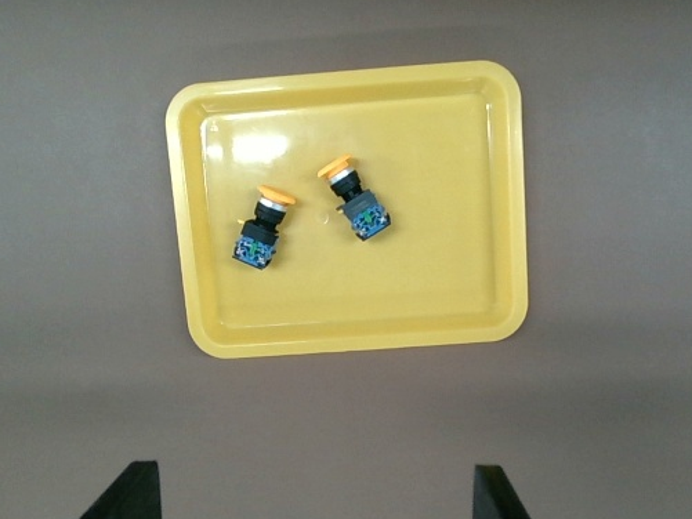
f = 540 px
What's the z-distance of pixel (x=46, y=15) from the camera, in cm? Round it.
About 54 cm
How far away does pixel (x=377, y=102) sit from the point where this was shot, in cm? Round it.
About 53 cm
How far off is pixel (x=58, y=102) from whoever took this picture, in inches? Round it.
About 22 in
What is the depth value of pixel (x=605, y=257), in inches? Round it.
About 21 in
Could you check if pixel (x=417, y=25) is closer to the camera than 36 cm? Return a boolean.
False
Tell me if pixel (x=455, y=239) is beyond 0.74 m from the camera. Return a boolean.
False
